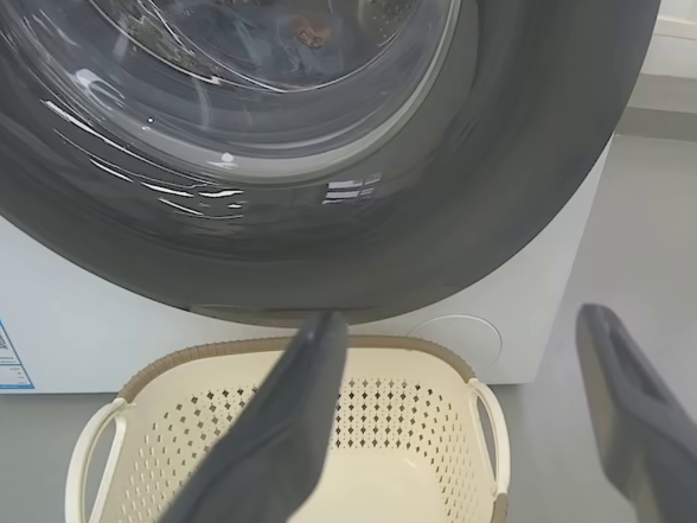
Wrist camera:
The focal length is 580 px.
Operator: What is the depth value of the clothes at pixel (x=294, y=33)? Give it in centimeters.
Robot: Approx. 43.0 cm
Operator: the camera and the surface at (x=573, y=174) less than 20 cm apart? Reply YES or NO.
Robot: NO
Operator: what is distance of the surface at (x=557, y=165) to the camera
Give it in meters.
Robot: Approx. 0.298 m
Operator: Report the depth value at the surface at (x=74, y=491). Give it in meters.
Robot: Approx. 0.404 m
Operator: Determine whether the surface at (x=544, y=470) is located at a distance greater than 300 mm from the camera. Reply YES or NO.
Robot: YES
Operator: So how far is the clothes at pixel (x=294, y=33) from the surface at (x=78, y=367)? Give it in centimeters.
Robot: Approx. 37.0 cm
